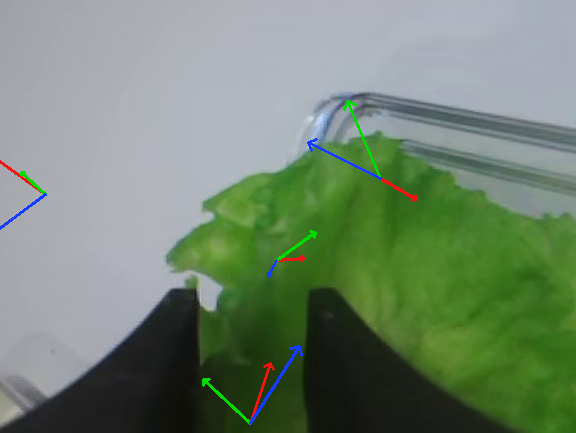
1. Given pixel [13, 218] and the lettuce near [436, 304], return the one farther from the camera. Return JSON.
{"answer": "pixel [13, 218]"}
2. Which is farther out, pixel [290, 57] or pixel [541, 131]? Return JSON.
{"answer": "pixel [290, 57]"}
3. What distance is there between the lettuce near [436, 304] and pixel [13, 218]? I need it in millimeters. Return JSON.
{"answer_mm": 287}
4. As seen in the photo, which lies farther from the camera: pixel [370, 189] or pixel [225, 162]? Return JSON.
{"answer": "pixel [225, 162]"}
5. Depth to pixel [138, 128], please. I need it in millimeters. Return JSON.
{"answer_mm": 319}
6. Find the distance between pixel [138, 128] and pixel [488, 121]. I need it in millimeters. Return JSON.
{"answer_mm": 184}
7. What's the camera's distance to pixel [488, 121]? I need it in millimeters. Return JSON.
{"answer_mm": 210}
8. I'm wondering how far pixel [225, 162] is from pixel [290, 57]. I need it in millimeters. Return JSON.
{"answer_mm": 57}
